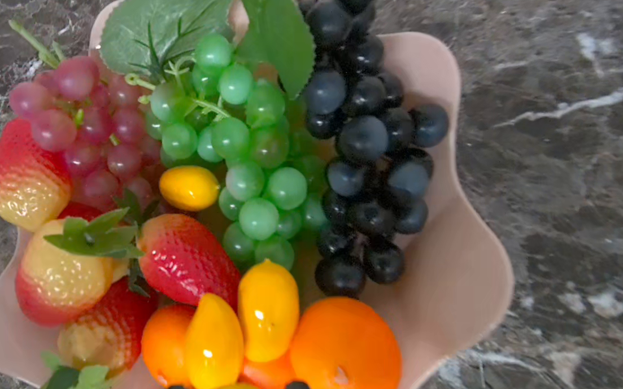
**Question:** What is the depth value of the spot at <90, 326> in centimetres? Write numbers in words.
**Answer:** Sixteen centimetres

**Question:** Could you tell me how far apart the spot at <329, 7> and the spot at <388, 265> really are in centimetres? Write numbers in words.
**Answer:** Ten centimetres

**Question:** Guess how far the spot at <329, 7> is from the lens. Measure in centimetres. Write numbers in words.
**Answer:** Fifteen centimetres

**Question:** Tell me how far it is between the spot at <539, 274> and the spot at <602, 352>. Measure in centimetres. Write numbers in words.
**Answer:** Four centimetres

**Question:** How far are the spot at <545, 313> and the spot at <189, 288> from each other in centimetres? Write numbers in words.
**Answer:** Eighteen centimetres

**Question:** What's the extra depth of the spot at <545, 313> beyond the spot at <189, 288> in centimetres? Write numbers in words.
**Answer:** Six centimetres

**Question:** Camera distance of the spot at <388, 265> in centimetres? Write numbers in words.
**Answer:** Eighteen centimetres

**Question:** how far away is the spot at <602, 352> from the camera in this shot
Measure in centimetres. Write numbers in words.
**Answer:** Twenty-two centimetres

